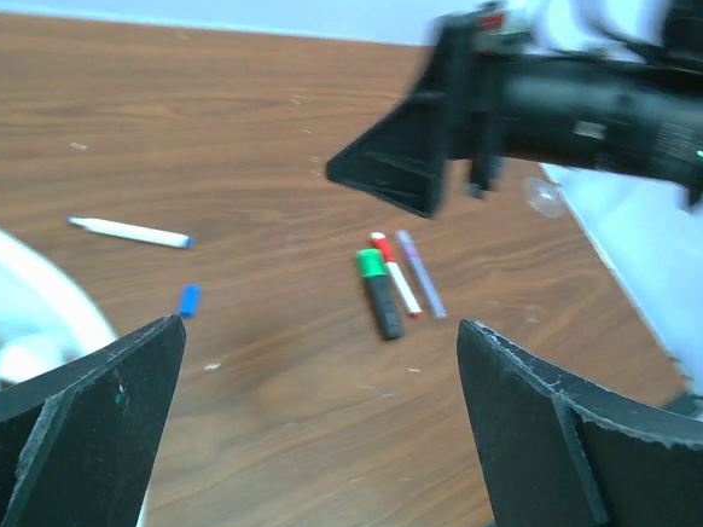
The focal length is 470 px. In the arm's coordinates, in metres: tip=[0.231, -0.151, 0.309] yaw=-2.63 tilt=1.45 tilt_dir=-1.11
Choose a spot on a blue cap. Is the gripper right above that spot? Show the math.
Blue cap: at (190, 296)
Where the gripper would land: (197, 478)
Error right in the picture ≈ -0.034 m
Error up in the picture ≈ 0.154 m
Picture right, in the arm's axes = (cos(yaw), sin(yaw)) = (cos(-2.63), sin(-2.63)) = (-0.872, -0.490)
Picture up, in the arm's axes = (-sin(yaw), cos(yaw)) = (0.490, -0.872)
Move = error right × picture right + error up × picture up = -0.034 × (-0.872, -0.490) + 0.154 × (0.490, -0.872) = (0.105, -0.118) m
Target = tip + move = (0.231, -0.151) + (0.105, -0.118) = (0.336, -0.269) m
Distance to move = √(0.105² + (-0.118)²) = 0.158 m
Lined up (within 0.02 m)? 0.158 ≥ 0.02, so no
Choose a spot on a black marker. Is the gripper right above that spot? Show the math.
Black marker: at (370, 258)
Where the gripper would land: (197, 478)
Error right in the picture ≈ 0.152 m
Error up in the picture ≈ 0.239 m
Picture right, in the arm's axes = (cos(yaw), sin(yaw)) = (cos(-2.63), sin(-2.63)) = (-0.872, -0.490)
Picture up, in the arm's axes = (-sin(yaw), cos(yaw)) = (0.490, -0.872)
Move = error right × picture right + error up × picture up = 0.152 × (-0.872, -0.490) + 0.239 × (0.490, -0.872) = (-0.015, -0.283) m
Target = tip + move = (0.231, -0.151) + (-0.015, -0.283) = (0.216, -0.434) m
Distance to move = √((-0.015)² + (-0.283)²) = 0.283 m
Lined up (within 0.02 m)? 0.283 ≥ 0.02, so no
